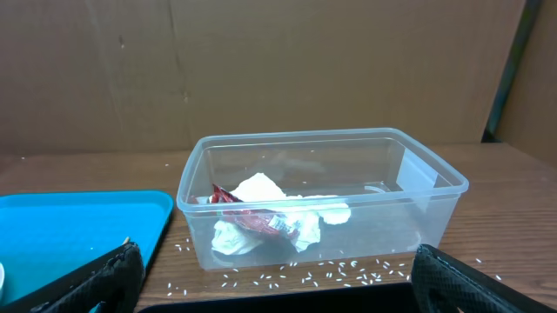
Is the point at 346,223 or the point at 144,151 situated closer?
the point at 346,223

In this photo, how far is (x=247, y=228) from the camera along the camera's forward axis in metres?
0.30

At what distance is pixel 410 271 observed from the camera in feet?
1.05

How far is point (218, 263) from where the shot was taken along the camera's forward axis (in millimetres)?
323

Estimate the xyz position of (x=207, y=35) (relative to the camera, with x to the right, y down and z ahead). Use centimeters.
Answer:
(-13.0, -22.9, 53.5)

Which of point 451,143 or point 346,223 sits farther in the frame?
point 451,143

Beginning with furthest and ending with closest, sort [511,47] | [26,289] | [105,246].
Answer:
[511,47]
[105,246]
[26,289]

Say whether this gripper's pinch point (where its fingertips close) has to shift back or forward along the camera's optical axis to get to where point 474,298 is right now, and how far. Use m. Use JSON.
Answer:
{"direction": "back", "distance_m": 0.029}

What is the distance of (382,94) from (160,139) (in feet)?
1.62

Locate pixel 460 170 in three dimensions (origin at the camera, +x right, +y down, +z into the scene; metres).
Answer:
(0.354, 0.030, 0.537)

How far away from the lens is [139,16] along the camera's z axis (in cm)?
51.4

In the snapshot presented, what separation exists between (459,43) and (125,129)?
718 mm

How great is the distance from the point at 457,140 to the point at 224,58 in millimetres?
560

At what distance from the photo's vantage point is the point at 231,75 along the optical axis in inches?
22.46

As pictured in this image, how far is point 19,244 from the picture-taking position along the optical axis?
14.31 inches

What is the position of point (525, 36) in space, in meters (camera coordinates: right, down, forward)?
(0.524, -0.249, 0.589)

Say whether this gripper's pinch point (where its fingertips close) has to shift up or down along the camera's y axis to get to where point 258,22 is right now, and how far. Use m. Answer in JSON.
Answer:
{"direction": "up", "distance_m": 0.285}

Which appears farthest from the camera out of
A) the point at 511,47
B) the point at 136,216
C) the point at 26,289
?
the point at 511,47

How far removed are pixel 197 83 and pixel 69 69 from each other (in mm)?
251

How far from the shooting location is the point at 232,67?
56.3cm

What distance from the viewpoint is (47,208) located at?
0.44 meters

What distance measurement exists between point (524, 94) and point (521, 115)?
0.04 metres

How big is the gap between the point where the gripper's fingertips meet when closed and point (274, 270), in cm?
25.0

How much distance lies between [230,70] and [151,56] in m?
0.15

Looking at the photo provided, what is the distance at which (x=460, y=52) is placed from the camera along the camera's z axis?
22.37 inches

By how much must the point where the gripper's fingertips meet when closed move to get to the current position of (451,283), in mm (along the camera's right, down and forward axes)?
(47, -1, -21)

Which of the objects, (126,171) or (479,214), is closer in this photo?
(479,214)
